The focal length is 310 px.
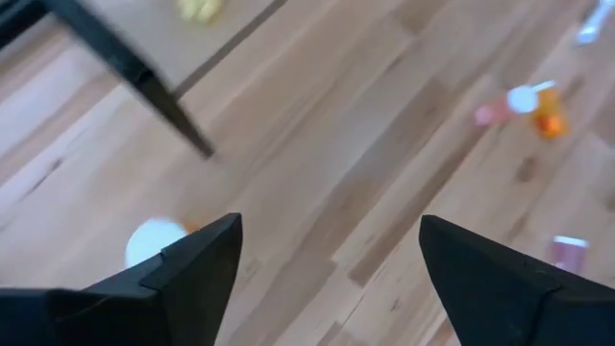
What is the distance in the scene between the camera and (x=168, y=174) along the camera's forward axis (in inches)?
11.92

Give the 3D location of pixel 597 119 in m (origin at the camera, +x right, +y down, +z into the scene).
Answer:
(0.351, -0.068, 0.376)

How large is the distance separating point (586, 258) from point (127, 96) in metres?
0.530

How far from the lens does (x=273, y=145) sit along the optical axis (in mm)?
320

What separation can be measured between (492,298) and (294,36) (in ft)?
1.058

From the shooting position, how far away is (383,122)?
0.339 m

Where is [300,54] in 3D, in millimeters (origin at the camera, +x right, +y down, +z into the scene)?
(-10, -130, 333)

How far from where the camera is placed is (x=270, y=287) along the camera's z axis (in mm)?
306

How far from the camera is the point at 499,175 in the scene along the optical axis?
0.351 metres

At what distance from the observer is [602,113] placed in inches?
14.86

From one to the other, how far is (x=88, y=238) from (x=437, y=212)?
0.349m

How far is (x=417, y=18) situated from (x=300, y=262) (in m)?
0.303

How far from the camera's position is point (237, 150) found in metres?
0.314

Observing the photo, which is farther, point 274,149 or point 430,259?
point 274,149

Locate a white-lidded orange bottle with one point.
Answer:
[154, 239]

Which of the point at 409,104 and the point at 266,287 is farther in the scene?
the point at 409,104

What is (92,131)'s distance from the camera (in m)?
0.297
